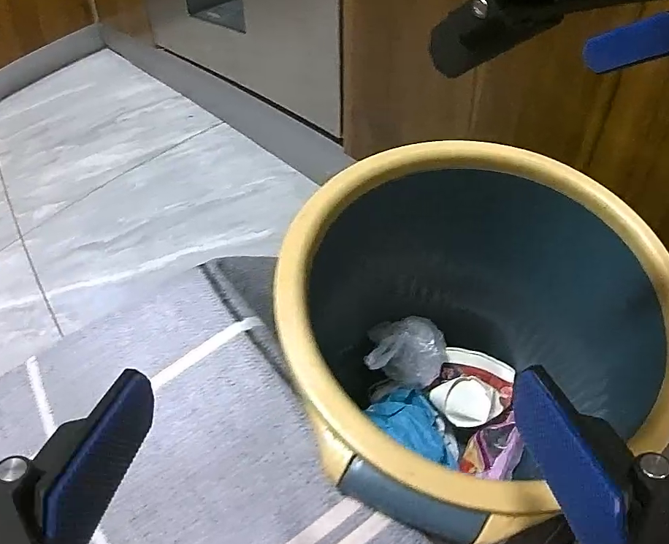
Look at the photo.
The photo places point [656, 145] at a depth of 27.1 cm.
The distance from point [510, 87] to point [202, 340] is 32.2 cm.
Comparing how far point [110, 238] and point [202, 340] are from the camera, the nearer is point [202, 340].
Between point [186, 185] and point [440, 259], the distance is 48.8 cm.
In this photo, of point [186, 185] and point [440, 259], the one closer to the camera is point [440, 259].
The photo places point [510, 87] at a depth of 34.9 cm.
The Euclidean distance from point [110, 238] to point [438, 198] measures 52.1 cm.
From where the picture was taken, point [438, 198] is about 33.5 cm away.
